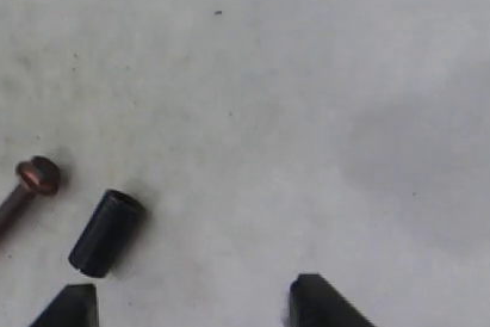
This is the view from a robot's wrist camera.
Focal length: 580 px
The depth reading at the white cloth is 20.4cm.
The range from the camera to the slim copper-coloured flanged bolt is 24.6cm.
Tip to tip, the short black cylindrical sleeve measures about 3.4cm.
